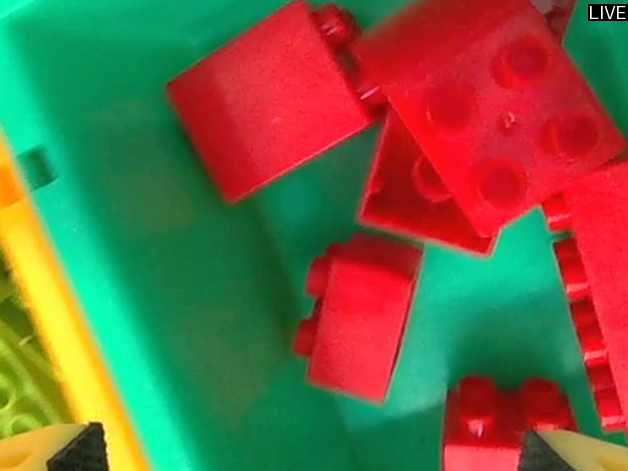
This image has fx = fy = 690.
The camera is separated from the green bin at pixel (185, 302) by 139mm.
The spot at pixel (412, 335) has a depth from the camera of 190mm.
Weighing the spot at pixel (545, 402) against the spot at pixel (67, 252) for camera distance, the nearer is the spot at pixel (67, 252).
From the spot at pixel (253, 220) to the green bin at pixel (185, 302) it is 49mm.
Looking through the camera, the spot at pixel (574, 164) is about 130mm away.
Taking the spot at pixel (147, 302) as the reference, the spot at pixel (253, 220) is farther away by 57mm.
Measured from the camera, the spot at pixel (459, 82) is 130mm away.
